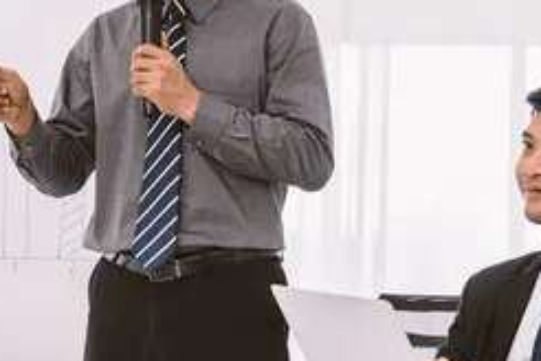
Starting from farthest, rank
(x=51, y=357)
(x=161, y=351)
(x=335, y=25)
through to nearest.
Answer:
(x=335, y=25)
(x=51, y=357)
(x=161, y=351)

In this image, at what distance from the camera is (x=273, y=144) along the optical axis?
2531 millimetres

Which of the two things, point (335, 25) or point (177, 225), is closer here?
point (177, 225)

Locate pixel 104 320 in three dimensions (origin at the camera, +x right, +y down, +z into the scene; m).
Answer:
(-0.29, 0.24, 2.60)

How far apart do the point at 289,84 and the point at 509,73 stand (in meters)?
2.30

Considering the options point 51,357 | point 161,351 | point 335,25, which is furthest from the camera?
point 335,25

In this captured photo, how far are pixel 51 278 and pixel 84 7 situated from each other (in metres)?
0.67

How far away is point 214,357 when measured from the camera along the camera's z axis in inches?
99.9

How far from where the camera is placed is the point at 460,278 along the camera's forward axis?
15.9 ft

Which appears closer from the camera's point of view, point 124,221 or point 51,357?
point 124,221

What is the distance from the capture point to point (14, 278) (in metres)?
3.59

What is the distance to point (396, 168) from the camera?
4831 millimetres

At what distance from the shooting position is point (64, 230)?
365cm

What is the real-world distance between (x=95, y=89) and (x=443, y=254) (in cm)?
227

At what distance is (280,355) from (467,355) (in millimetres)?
315

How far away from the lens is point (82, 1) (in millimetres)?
3714

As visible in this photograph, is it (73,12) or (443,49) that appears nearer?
(73,12)

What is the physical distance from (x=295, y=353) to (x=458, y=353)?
212 centimetres

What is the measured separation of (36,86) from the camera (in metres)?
3.70

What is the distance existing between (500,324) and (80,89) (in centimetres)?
89

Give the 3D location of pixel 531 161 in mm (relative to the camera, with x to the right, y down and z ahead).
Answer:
(421, -30, 2505)

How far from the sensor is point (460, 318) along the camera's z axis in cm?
259

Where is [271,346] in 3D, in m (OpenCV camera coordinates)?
(0.00, 0.28, 2.59)
